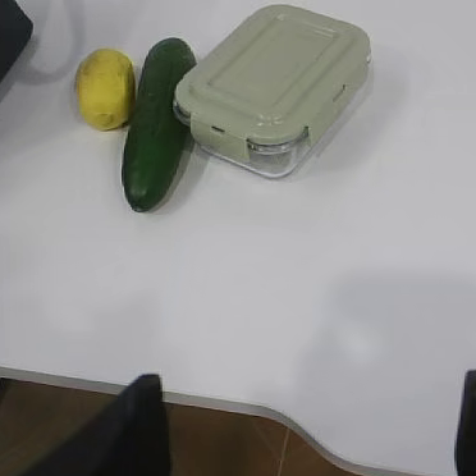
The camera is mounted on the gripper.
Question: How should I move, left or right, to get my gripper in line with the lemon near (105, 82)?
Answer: left

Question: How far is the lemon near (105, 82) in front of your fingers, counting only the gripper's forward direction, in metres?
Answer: about 0.398 m

